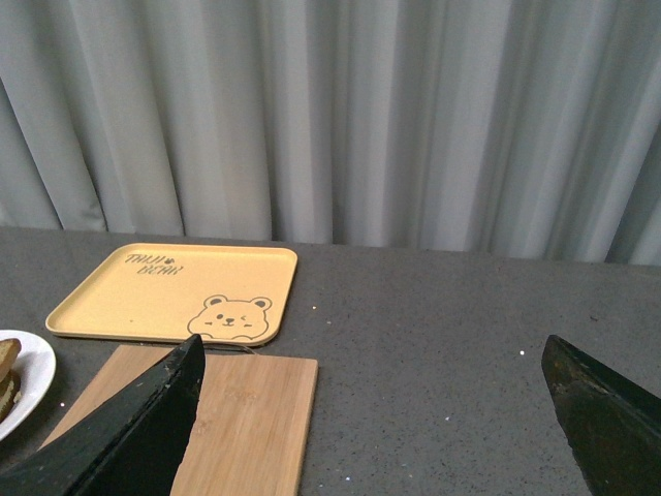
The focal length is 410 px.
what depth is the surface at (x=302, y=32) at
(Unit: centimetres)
56.5 cm.
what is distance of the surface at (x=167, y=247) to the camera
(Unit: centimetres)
71.9 cm.
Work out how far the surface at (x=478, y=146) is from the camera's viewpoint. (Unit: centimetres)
62.8 cm.
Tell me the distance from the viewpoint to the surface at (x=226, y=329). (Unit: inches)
21.0 in.
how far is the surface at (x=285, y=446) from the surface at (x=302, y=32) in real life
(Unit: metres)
0.517 m.
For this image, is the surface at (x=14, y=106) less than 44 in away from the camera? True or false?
True.
